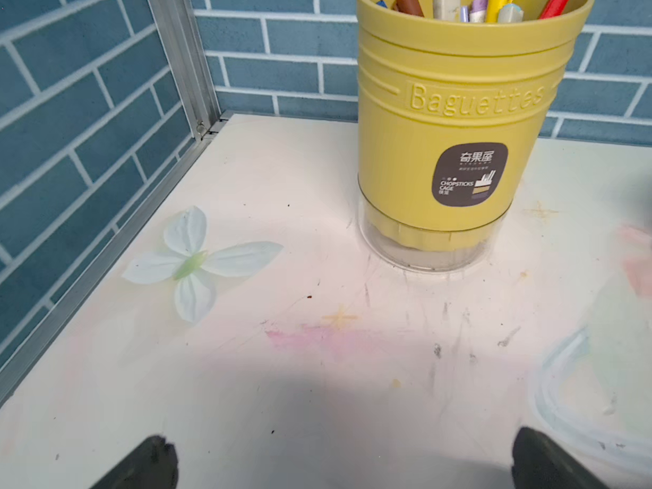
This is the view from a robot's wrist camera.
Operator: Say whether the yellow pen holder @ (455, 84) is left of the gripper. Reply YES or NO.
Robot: NO
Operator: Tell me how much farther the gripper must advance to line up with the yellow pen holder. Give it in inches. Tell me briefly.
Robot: 4.5 inches.
